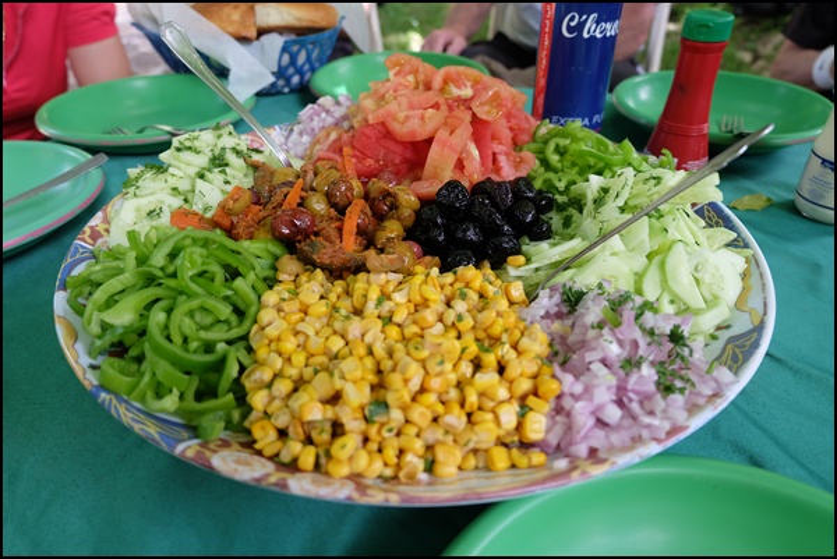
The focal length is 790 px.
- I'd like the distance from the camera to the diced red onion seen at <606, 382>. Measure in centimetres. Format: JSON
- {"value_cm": 43.2}
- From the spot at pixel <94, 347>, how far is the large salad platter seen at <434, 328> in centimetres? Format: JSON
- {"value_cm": 20.5}
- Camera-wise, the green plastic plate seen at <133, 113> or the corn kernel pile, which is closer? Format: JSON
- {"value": "corn kernel pile"}
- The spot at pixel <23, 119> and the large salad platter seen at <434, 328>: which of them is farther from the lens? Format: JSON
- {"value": "spot at pixel <23, 119>"}
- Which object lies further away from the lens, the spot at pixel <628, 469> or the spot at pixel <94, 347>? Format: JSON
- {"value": "spot at pixel <94, 347>"}
